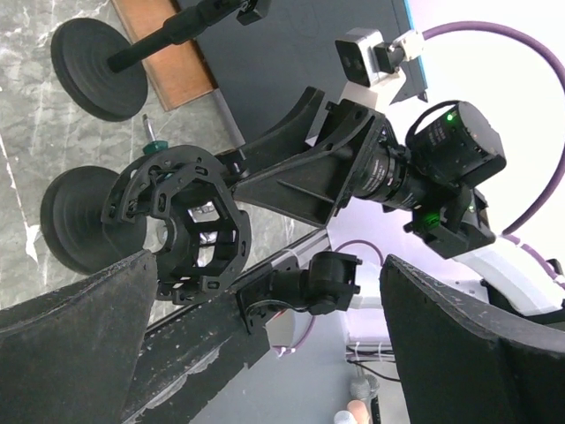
> What distance separates pixel 67,102 from the camera?
About 14.9 in.
> Who's closer to the camera, pixel 404,360 or pixel 173,365?
Pixel 404,360.
> Camera distance of pixel 469,192?
About 13.9 in.
